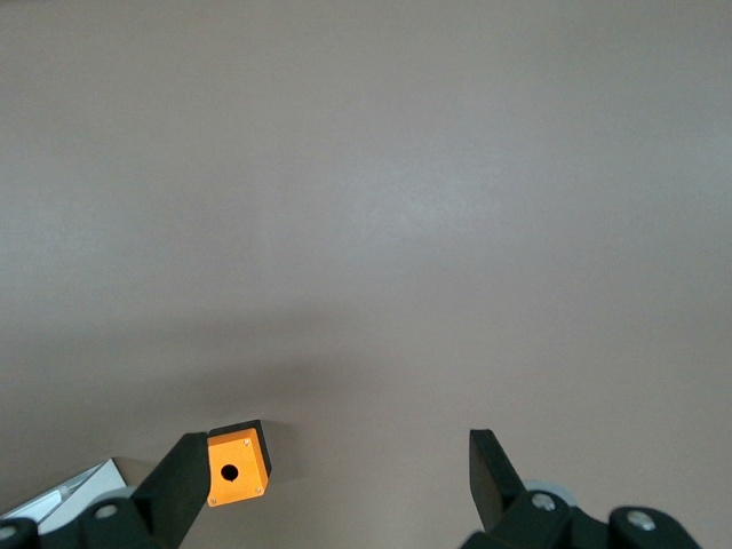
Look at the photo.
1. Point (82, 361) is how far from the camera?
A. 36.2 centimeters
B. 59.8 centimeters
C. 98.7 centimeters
B.
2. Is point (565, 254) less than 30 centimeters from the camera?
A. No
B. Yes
A.
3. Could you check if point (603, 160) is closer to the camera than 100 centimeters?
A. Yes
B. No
A.
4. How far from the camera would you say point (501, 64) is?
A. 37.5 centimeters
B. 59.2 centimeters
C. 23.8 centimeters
B.
